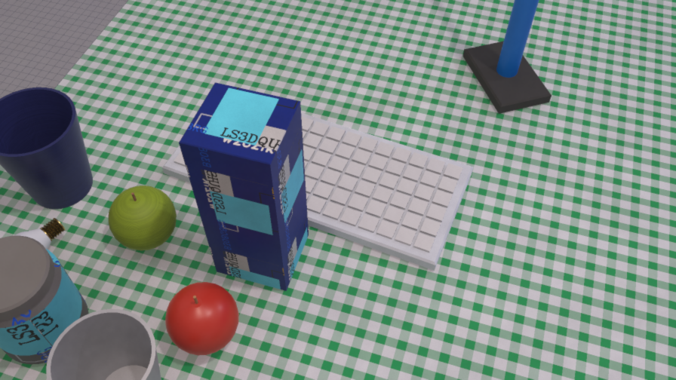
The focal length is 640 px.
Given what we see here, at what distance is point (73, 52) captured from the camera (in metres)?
2.173

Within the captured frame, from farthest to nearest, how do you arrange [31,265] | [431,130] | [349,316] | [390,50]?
[390,50], [431,130], [349,316], [31,265]

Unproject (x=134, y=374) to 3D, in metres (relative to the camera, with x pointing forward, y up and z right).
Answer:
(0.550, -0.158, -0.174)

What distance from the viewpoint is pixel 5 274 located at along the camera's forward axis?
502 millimetres

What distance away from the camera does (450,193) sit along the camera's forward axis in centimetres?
65.5

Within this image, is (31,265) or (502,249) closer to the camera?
(31,265)

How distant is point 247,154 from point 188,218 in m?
0.220

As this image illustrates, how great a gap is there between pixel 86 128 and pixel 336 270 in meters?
0.337

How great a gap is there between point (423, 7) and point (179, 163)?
1.307ft

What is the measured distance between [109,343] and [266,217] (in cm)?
16.8

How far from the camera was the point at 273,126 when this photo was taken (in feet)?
1.559

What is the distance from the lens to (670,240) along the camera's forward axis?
63.9 cm

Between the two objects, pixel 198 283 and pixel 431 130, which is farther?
pixel 431 130

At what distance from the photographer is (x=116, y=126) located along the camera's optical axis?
729 millimetres

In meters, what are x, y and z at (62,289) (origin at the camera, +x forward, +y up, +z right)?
(0.523, -0.081, -0.224)

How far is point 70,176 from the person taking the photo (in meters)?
0.628

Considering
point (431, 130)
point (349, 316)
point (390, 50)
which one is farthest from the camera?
point (390, 50)

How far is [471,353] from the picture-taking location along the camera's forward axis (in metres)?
0.566

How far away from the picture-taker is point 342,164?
67.4 cm

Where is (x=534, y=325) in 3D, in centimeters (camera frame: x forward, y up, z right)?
(58.3, -12.3, 17.8)

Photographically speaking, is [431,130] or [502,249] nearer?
[502,249]

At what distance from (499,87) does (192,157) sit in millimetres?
412

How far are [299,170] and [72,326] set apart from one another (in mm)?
215
